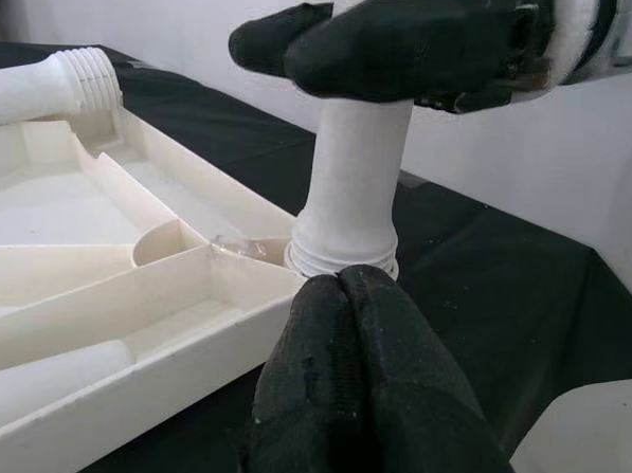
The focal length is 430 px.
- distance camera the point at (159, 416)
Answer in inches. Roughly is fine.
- 7 in
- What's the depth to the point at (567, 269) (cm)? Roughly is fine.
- 34 cm
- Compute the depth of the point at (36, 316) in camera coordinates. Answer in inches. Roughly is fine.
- 7 in
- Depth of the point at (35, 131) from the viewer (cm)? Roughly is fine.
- 34 cm
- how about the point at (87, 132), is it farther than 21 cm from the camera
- yes
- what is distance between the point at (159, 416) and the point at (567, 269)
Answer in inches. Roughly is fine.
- 13 in
